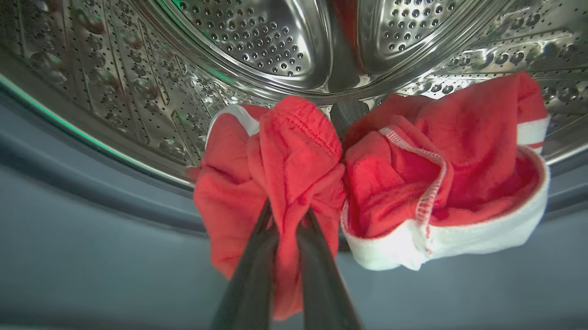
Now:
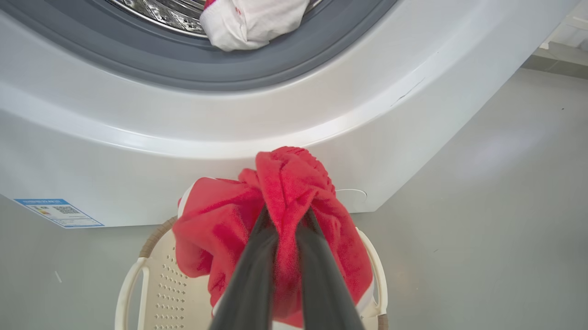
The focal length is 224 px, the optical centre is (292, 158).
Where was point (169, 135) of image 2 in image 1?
out of view
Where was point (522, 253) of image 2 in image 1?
out of view
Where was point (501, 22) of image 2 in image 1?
out of view
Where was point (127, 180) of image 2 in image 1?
out of view
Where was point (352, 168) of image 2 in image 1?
out of view
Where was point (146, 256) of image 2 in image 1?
out of view
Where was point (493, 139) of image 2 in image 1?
out of view
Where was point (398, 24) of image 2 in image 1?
out of view
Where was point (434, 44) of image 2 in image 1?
out of view
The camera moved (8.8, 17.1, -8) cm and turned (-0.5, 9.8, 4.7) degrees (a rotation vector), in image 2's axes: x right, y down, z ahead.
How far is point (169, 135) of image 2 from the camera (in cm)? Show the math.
Same point in image 1: out of view, so can't triangulate
Estimated depth ≈ 24.0 cm
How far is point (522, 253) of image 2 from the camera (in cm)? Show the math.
Same point in image 1: out of view, so can't triangulate
Estimated depth ≈ 47.8 cm
